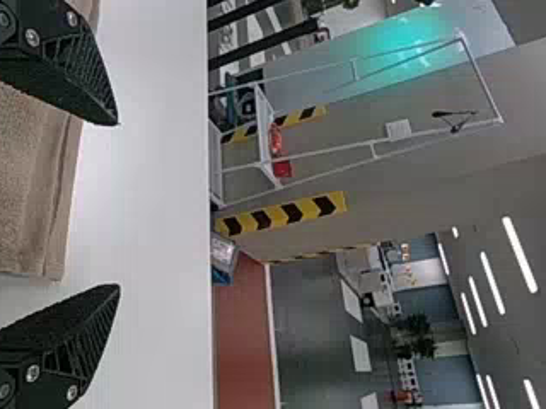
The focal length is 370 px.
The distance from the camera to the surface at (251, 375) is 90.7 in.
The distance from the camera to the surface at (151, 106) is 14.5 in.
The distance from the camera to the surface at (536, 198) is 86.4 in.
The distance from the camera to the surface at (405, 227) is 95.6 in.
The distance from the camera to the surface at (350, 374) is 211.0 in.
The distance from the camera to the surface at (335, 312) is 209.2 in.
